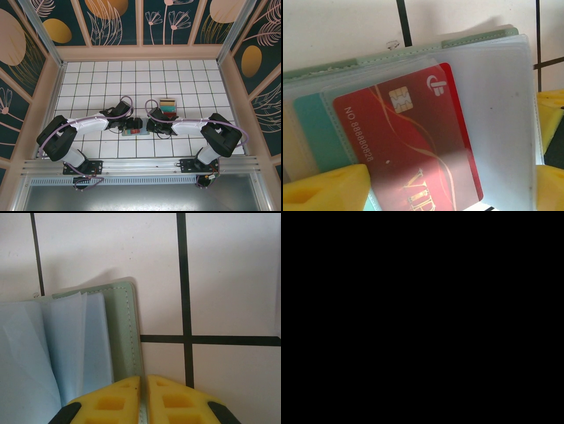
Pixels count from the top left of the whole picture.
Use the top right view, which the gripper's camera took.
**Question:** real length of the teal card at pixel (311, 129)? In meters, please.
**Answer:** ~0.033 m

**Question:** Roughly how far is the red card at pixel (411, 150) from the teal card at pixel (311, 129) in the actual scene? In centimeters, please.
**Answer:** ~4.2 cm

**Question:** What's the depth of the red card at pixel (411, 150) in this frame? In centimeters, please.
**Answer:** ~9.5 cm

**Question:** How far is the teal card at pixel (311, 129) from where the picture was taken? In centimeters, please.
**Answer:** ~8.2 cm

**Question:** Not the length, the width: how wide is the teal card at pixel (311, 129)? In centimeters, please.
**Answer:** ~1.2 cm

